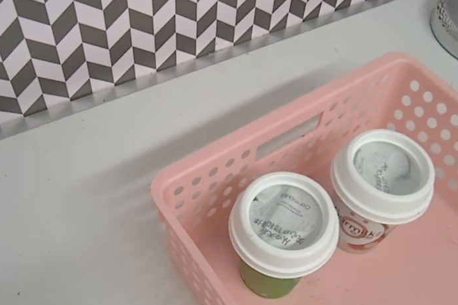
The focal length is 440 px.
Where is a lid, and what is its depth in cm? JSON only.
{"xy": [284, 222], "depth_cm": 30.1}
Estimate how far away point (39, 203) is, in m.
0.396
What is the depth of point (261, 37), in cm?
54.1
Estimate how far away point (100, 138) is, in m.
0.435
